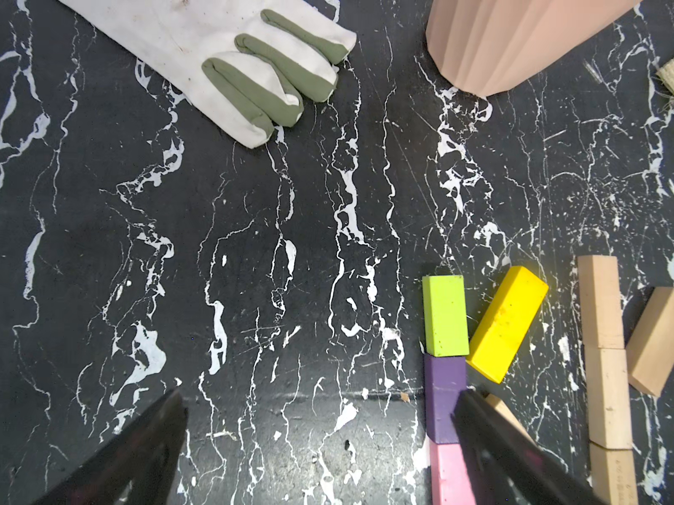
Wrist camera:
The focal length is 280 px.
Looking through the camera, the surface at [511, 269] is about 25.9 cm away.
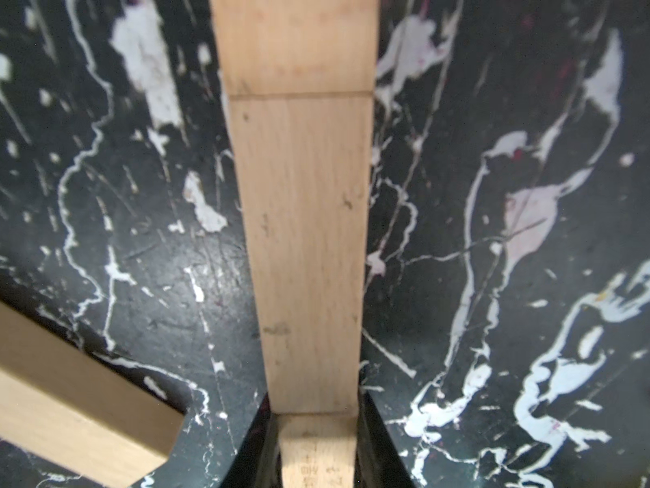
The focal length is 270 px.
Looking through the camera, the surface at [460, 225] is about 7.0 cm away.
